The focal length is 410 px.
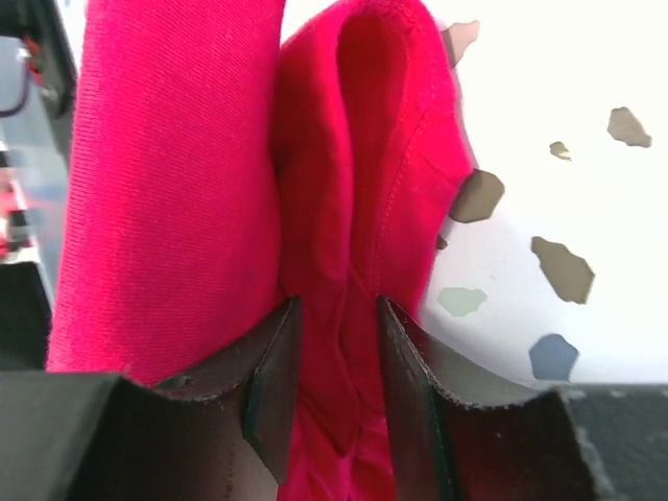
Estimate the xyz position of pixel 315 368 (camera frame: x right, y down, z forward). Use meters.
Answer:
(-0.010, 0.042, 0.155)

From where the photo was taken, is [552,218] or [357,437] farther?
[357,437]

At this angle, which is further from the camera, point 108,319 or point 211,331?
point 211,331

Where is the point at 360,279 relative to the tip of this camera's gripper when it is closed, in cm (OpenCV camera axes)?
(0.8, -1.0, -0.9)

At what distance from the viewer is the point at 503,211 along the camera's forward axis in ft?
0.365

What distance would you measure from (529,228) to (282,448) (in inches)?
3.37

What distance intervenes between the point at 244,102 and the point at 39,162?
0.561 metres

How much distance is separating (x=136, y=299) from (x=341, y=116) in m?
0.075

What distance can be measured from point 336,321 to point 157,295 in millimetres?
68

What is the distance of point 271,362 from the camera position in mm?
88

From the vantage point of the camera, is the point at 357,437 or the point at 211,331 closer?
the point at 211,331

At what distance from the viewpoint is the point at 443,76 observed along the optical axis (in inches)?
4.27

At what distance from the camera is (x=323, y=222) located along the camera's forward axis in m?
0.135

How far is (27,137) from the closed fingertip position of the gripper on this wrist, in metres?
0.585

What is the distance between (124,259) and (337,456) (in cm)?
11.2

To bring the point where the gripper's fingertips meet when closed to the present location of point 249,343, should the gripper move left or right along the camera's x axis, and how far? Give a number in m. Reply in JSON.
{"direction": "left", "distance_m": 0.021}

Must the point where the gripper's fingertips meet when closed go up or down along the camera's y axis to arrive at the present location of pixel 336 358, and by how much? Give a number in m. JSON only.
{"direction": "down", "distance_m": 0.019}

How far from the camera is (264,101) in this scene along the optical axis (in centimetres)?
11.2

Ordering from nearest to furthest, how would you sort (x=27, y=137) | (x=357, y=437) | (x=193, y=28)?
(x=193, y=28) → (x=357, y=437) → (x=27, y=137)

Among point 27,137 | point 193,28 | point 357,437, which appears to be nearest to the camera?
point 193,28

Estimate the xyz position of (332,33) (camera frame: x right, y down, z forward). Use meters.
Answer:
(-0.003, -0.061, 0.112)

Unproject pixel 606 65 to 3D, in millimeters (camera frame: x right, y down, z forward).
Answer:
(57, -41, 87)

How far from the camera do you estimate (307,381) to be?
157mm

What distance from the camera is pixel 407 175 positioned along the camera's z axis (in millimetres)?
121

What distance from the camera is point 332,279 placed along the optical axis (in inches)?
5.55

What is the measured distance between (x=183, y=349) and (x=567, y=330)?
10.0cm

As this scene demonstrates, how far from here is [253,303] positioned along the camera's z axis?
130mm
